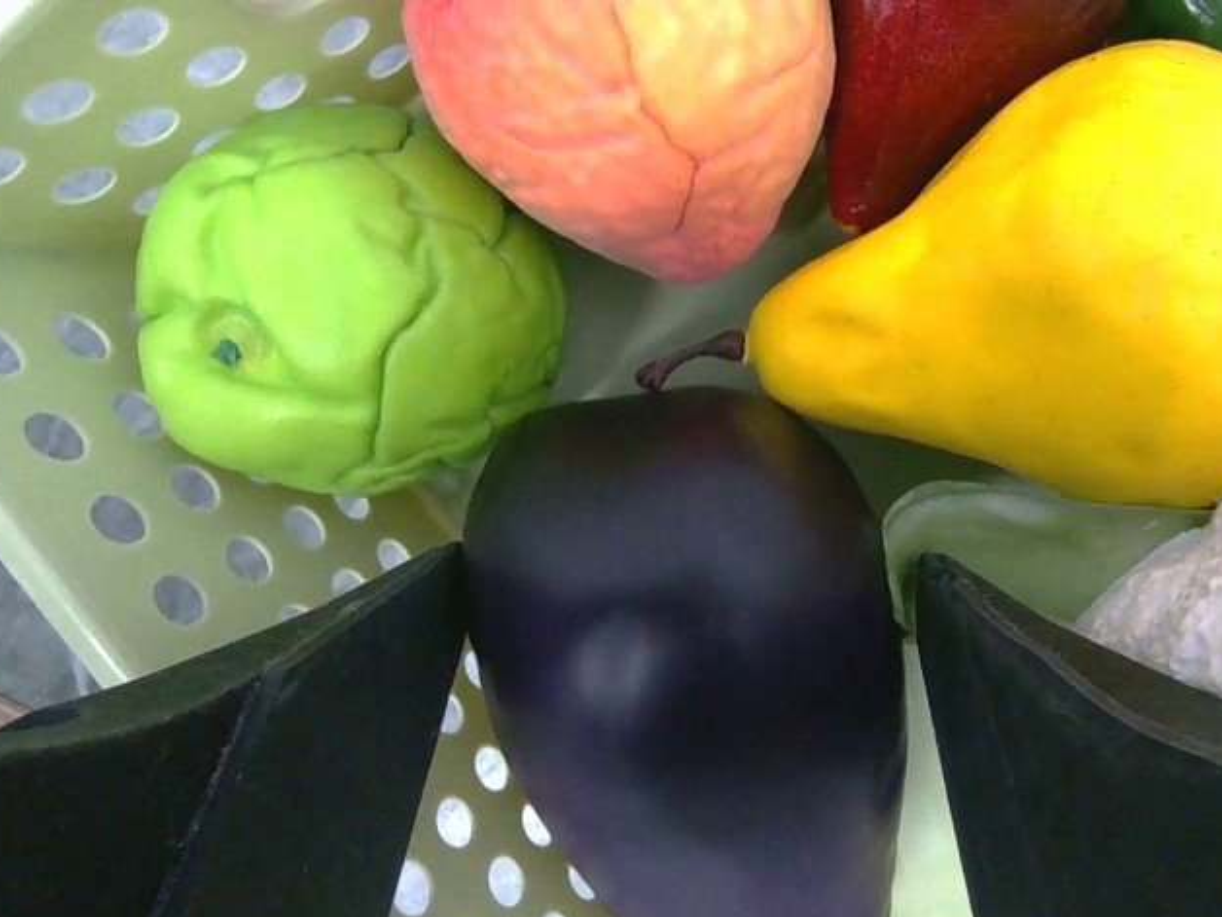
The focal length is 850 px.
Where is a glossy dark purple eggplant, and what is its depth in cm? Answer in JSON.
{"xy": [676, 645], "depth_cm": 11.6}
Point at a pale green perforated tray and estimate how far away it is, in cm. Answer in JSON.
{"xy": [92, 528], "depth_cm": 11.6}
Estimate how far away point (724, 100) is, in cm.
10.7
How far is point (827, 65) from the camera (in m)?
0.118
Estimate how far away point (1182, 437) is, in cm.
10.8
